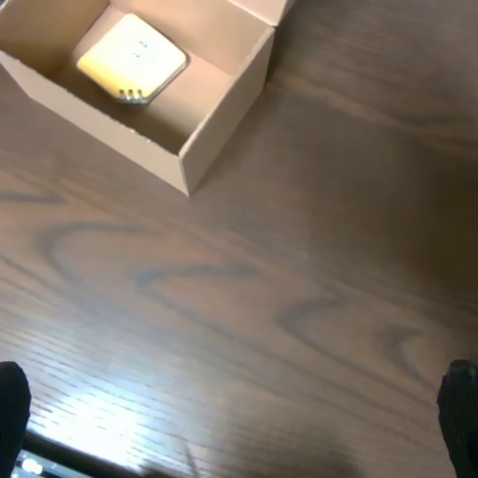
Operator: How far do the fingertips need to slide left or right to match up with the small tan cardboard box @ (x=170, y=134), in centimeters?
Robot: 5.8 cm left.
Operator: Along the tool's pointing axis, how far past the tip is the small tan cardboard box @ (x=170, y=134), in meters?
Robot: 0.354 m.
